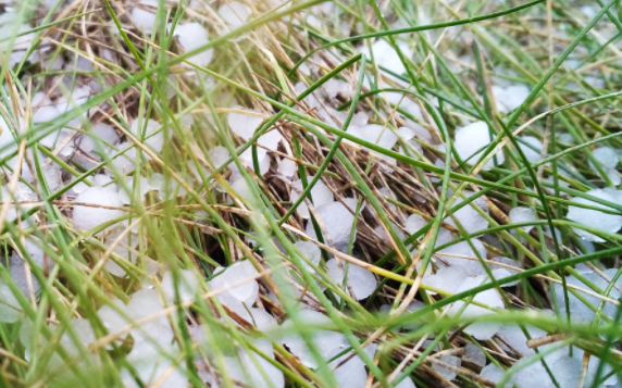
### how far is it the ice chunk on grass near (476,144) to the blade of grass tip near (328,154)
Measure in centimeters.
about 4.3 cm

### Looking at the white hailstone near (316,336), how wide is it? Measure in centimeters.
about 1.2 cm

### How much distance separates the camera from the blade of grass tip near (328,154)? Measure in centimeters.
about 10.8 cm

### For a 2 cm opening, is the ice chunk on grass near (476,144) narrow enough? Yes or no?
yes

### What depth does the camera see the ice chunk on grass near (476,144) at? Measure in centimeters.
about 13.5 cm

